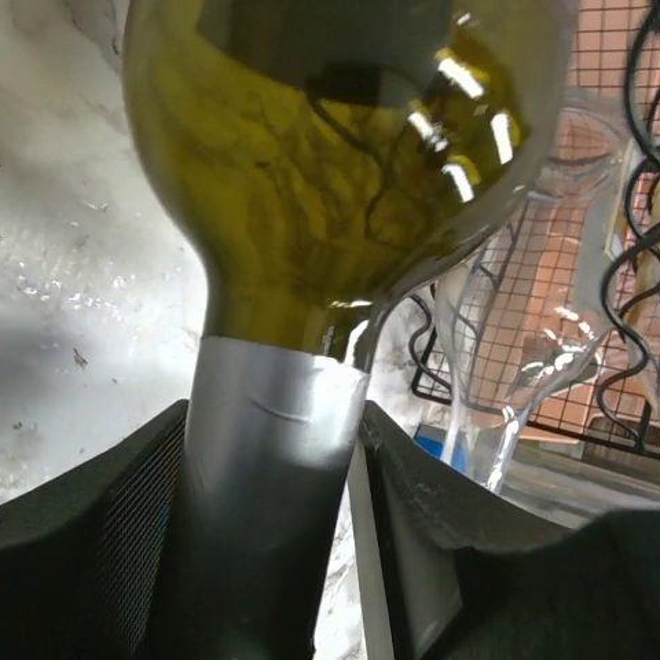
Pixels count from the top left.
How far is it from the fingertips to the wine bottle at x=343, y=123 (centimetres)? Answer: 8.1
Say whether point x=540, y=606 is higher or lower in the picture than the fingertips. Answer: lower
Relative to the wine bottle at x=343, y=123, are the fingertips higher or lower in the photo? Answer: lower
